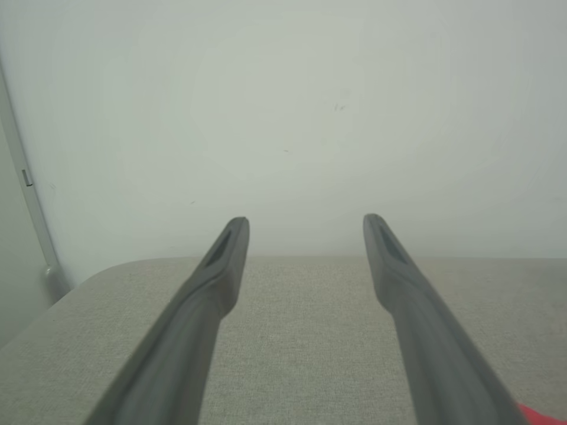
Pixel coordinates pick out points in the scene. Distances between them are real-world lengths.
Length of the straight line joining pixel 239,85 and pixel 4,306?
663 mm
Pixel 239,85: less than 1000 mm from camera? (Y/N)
Y
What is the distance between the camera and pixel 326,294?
400 mm
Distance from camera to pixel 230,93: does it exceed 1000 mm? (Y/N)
N
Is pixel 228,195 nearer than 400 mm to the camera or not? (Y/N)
N
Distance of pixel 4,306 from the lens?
647 mm
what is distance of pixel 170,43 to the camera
580 mm
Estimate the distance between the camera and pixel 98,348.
337 mm
